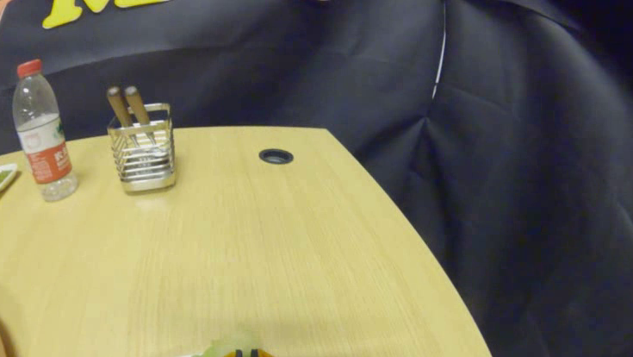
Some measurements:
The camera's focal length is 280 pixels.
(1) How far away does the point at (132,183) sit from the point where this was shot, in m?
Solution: The point at (132,183) sits about 0.297 meters away.
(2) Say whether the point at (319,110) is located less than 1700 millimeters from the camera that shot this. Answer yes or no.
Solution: yes
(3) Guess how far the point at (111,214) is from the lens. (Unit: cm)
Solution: I'd say 26.3 centimeters.
